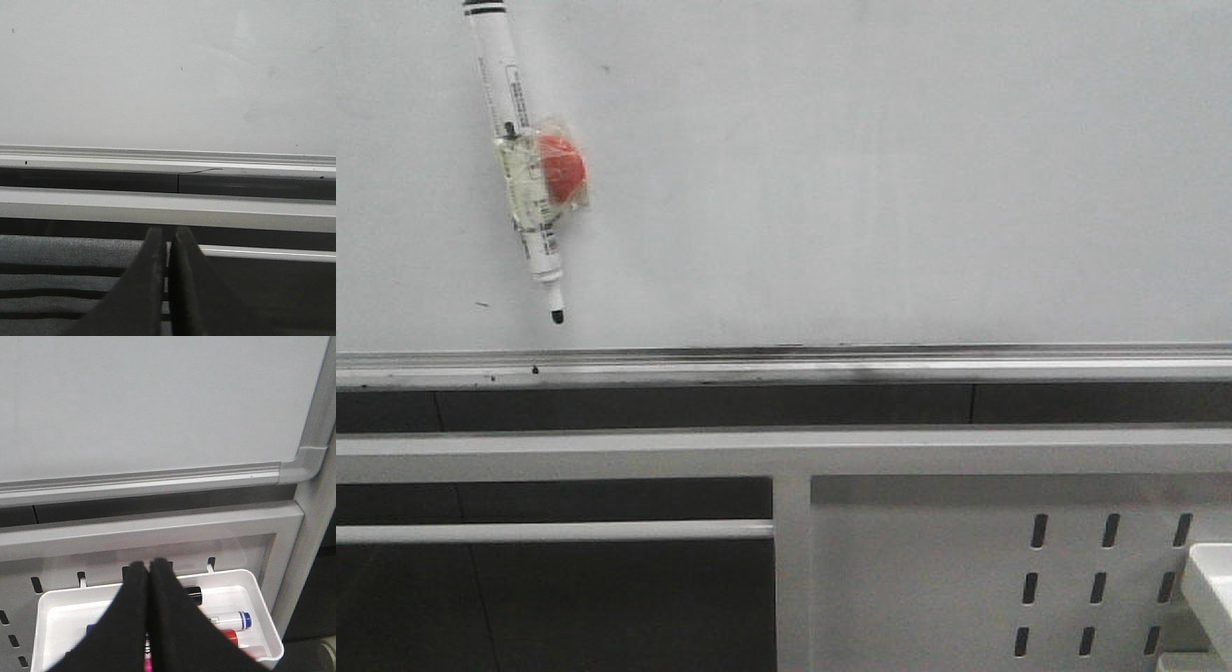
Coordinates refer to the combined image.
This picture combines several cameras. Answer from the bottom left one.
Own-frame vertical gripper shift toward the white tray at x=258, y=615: Down
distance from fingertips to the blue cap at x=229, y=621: 0.224 metres
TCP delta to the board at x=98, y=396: Left by 0.030 metres / up by 0.049 metres / forward by 0.121 metres
